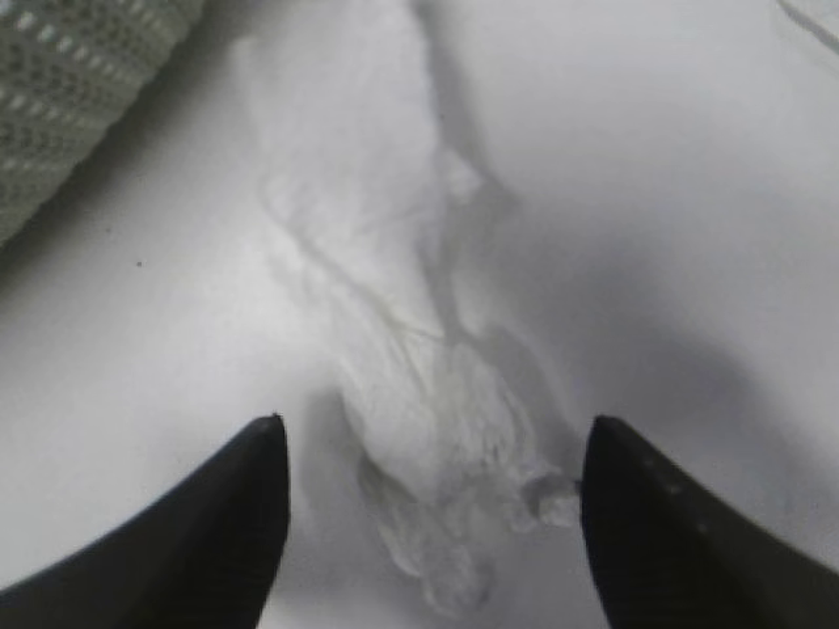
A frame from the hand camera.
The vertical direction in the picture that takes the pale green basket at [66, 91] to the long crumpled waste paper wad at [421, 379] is down.
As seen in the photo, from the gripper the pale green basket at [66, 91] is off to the left.
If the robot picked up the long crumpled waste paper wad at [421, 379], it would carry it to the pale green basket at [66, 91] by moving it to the left in the frame.
